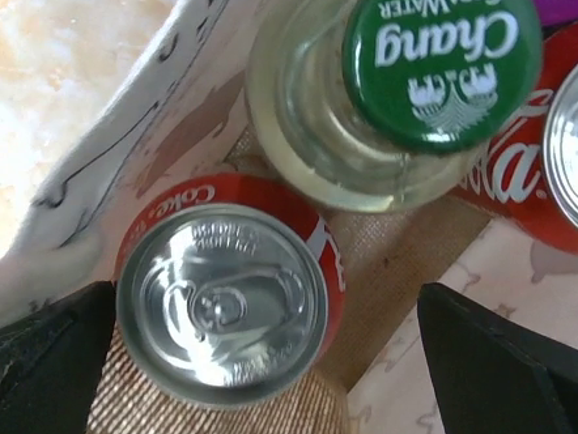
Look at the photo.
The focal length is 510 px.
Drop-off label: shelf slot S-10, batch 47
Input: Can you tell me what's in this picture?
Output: Looking down, you can see red Coke cans and a clear bottle with a green Chang cap standing in what looks like a cardboard box, with two dark gripper fingers at the lower edges.
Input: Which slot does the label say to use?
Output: The label says slot S-10.
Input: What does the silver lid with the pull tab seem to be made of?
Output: It seems to be made of metal.
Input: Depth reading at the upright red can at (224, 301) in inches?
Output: 4.9 inches
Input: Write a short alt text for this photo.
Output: Drinks in a box seen from above, with a gripper's dark fingers reaching in.
